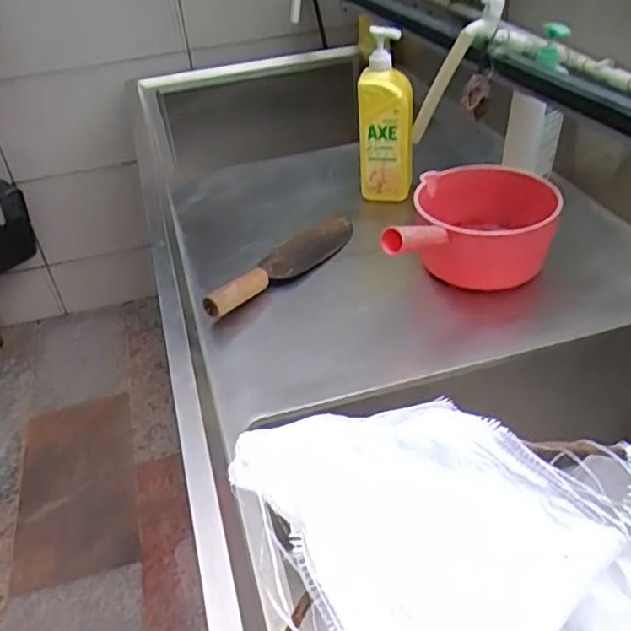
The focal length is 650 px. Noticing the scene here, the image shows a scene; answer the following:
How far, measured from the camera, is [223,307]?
919 millimetres

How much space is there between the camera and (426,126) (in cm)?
111.4

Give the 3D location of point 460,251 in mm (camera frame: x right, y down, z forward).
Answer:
(201, -88, 896)

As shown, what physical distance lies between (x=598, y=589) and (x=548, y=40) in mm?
899

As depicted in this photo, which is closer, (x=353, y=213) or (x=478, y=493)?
(x=478, y=493)

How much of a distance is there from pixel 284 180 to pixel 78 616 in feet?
3.368

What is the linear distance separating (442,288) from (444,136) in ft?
1.064

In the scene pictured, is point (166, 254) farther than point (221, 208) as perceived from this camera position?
No

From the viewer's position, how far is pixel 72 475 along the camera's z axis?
1741 millimetres

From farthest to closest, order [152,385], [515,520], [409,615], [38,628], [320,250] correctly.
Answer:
[152,385] → [38,628] → [320,250] → [515,520] → [409,615]

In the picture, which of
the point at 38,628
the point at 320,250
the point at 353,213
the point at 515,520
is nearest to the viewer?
the point at 515,520

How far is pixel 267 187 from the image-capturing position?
1.272 meters

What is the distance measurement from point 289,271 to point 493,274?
30.8cm

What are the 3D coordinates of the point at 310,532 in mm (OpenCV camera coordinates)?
(-4, 146, 434)

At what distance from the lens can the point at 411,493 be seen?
1.530ft

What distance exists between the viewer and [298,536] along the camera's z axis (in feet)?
1.388

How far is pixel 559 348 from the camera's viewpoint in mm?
855

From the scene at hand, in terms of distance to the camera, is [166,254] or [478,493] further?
[166,254]

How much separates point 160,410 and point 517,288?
1.210 meters

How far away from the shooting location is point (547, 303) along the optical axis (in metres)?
0.918

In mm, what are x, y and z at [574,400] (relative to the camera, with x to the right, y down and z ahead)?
(371, 122, 926)

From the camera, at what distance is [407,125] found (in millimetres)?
1096

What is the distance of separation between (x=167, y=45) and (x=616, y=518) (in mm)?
1932
